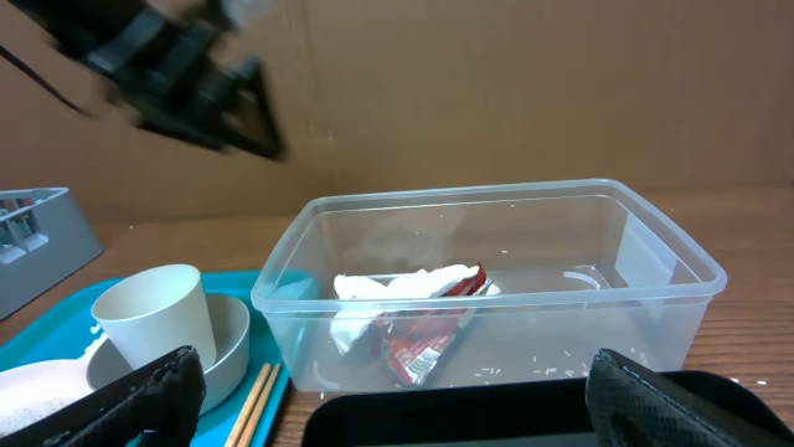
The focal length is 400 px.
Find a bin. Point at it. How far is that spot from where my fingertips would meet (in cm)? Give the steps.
Where the fingertips would meet: at (392, 369), depth ~ 9.5 cm
Bin: at (498, 236), depth ~ 42.8 cm
Forward = object depth - fingertip depth = 42.8 - 9.5 = 33.3 cm
Right of the fingertips ~ 11.1 cm
Down from the fingertips ~ -1.9 cm
Total distance = sqrt(forward**2 + right**2 + down**2) = sqrt(33.3**2 + 11.1**2 + (-1.9)**2) = 35.2 cm
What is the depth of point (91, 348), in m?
0.38
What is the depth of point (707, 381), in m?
0.25
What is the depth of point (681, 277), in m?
0.29
